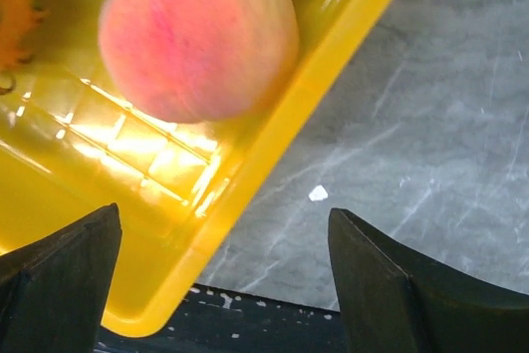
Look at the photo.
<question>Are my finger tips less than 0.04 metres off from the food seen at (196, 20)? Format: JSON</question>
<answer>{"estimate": false}</answer>
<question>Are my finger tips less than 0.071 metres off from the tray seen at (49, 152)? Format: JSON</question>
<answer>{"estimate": false}</answer>
